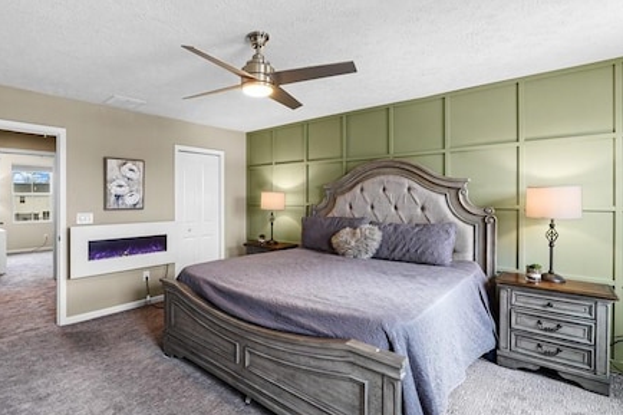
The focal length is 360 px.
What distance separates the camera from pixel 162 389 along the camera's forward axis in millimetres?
2376

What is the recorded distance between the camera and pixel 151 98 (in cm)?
367

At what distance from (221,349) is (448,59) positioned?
2781 millimetres

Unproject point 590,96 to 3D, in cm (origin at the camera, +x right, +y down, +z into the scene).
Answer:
(218, -87, 313)

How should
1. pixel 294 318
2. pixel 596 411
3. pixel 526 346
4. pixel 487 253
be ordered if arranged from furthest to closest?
1. pixel 487 253
2. pixel 526 346
3. pixel 596 411
4. pixel 294 318

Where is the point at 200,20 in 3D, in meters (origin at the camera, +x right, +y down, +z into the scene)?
(-0.69, -1.13, 2.12)

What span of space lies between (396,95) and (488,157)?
1.08 m

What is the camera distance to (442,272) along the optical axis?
2.93m

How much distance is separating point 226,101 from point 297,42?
1605mm

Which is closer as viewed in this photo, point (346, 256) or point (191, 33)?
point (191, 33)

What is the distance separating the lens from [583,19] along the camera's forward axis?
2416 mm

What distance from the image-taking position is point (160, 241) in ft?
14.6

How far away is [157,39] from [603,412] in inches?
148

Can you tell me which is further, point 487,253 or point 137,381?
point 487,253

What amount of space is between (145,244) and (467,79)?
397 cm

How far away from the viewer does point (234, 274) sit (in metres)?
2.67

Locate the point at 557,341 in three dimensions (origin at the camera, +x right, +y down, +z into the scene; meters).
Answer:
(1.74, 0.97, 2.77)

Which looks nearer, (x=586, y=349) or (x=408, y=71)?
(x=586, y=349)

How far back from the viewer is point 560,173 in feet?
10.6

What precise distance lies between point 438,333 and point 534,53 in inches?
88.7

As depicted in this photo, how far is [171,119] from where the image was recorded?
4.55m

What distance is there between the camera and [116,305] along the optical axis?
13.3ft

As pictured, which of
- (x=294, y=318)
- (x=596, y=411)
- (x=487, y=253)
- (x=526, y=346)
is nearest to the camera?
(x=294, y=318)
